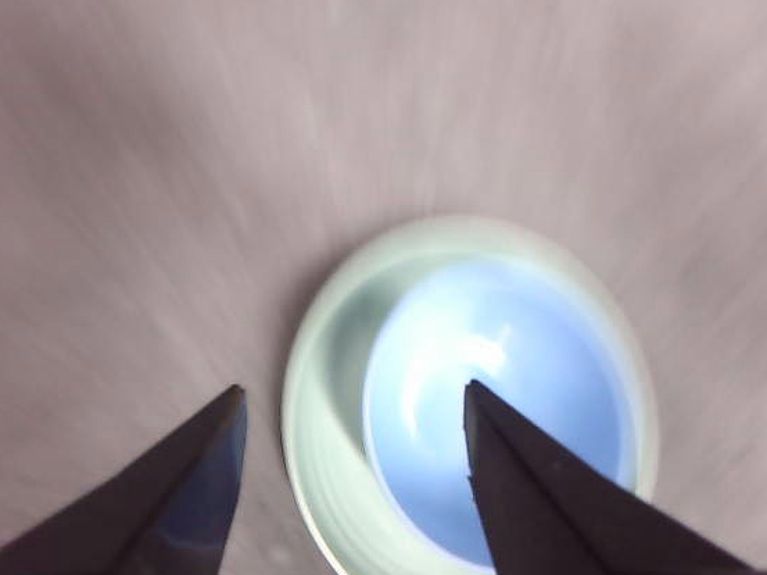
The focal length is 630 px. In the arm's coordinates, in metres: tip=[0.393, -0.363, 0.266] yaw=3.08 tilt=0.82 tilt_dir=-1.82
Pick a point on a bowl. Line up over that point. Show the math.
Bowl: pixel (551, 363)
Spot straight below the gripper: (271, 493)
Offset right in the picture ≈ 0.152 m
Offset up in the picture ≈ 0.068 m
Picture right, in the arm's axes = (cos(yaw), sin(yaw)) = (cos(3.08), sin(3.08)) = (-0.998, 0.062)
Picture up, in the arm's axes = (-sin(yaw), cos(yaw)) = (-0.062, -0.998)
Move = offset right × picture right + offset up × picture up = 0.152 × (-0.998, 0.062) + 0.068 × (-0.062, -0.998) = (-0.156, -0.058) m
Target = tip + move = (0.393, -0.363) + (-0.156, -0.058) = (0.237, -0.421) m
Length of the move = √((-0.156)² + (-0.058)²) = 0.166 m
Lined up already (within 0.02 m)? 0.166 ≥ 0.02, so no
